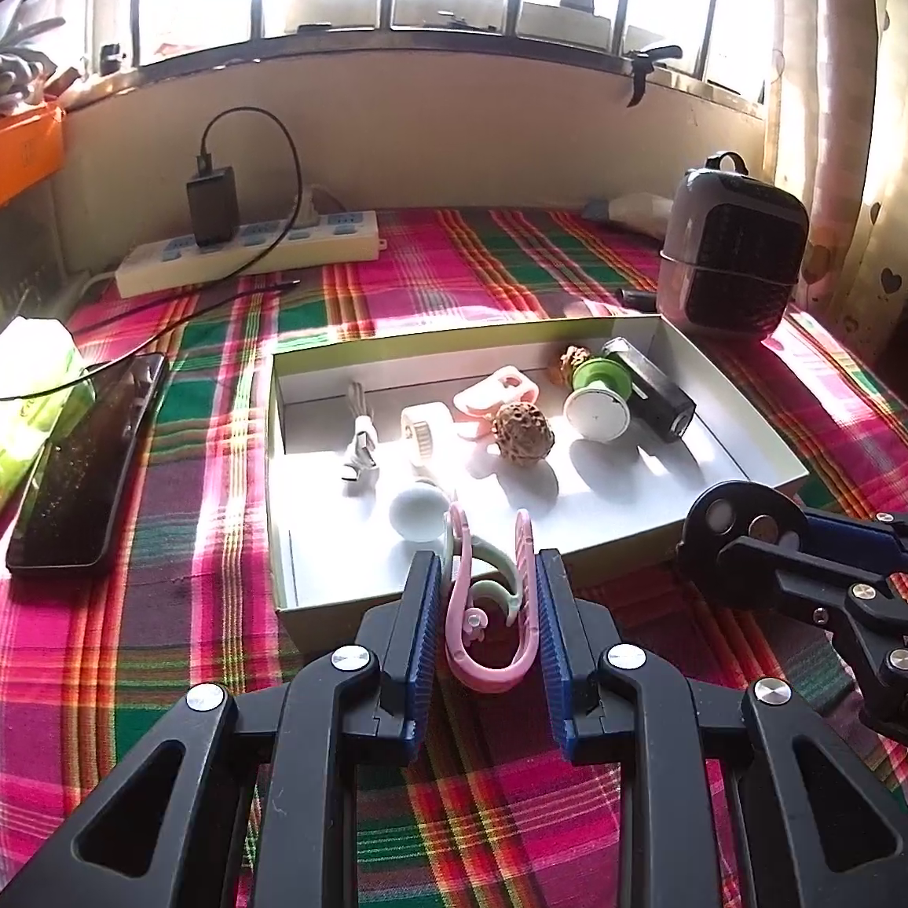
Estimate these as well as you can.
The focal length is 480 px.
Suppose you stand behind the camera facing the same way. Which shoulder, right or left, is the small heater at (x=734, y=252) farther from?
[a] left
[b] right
[a] left
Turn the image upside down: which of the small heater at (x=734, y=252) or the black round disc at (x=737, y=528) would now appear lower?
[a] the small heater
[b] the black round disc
[a] the small heater
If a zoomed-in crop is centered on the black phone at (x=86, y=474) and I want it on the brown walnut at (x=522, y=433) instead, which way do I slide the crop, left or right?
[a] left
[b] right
[b] right
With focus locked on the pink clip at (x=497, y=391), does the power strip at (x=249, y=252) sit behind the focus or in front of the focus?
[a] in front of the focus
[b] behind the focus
[b] behind the focus
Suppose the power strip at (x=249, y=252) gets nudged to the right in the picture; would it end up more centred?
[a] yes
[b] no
[a] yes
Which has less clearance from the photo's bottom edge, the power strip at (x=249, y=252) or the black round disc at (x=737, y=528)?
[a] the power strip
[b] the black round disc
[b] the black round disc
